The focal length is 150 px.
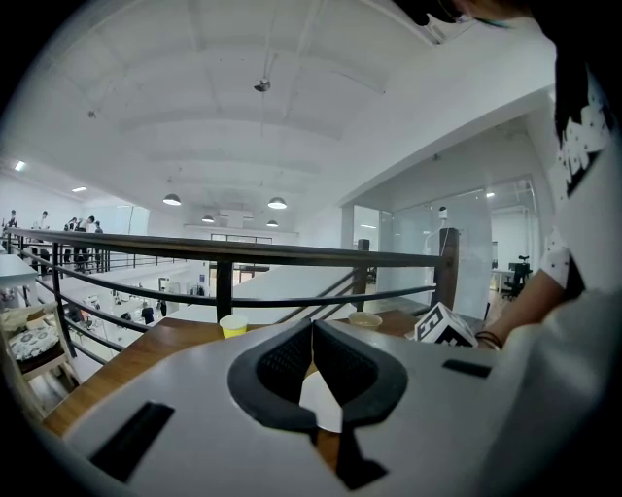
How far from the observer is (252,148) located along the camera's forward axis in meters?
3.095

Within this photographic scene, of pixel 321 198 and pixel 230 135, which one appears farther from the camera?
pixel 321 198

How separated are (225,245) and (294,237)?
15.171 ft

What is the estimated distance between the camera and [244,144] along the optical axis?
2.932 m

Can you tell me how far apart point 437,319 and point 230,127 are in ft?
13.052

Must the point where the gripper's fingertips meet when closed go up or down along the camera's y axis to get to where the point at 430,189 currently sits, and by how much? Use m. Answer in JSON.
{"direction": "up", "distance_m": 1.360}

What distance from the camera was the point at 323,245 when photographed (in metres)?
4.041

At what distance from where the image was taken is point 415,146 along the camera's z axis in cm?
124.3

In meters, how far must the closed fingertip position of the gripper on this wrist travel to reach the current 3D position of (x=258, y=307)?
0.526

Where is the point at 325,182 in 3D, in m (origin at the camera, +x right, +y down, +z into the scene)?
(0.408, -1.757, 3.744)

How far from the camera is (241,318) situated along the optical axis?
352 millimetres

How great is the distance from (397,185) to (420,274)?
7.441 feet

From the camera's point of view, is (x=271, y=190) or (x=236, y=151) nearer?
(x=236, y=151)

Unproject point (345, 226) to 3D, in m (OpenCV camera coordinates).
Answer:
(0.841, -0.512, 3.399)

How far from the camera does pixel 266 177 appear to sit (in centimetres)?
417.4

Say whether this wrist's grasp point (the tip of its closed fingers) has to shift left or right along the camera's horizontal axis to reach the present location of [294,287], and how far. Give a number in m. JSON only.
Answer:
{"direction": "left", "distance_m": 0.217}

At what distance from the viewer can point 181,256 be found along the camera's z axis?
459mm

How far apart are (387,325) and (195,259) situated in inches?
30.85

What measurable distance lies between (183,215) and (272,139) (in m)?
4.269

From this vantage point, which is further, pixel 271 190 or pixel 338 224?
pixel 271 190

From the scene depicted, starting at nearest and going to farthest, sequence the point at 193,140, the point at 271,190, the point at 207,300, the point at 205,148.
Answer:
the point at 207,300
the point at 193,140
the point at 205,148
the point at 271,190

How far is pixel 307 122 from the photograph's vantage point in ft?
8.146

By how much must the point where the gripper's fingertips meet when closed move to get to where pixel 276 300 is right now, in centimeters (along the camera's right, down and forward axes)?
(-14.5, 16.2, 46.9)

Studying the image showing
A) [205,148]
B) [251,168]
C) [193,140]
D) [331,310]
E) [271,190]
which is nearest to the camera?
[331,310]

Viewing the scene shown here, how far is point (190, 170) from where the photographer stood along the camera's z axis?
3.392m

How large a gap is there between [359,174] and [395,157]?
818mm

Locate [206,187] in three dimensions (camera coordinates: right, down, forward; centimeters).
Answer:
(-344.9, -202.5, 412.7)
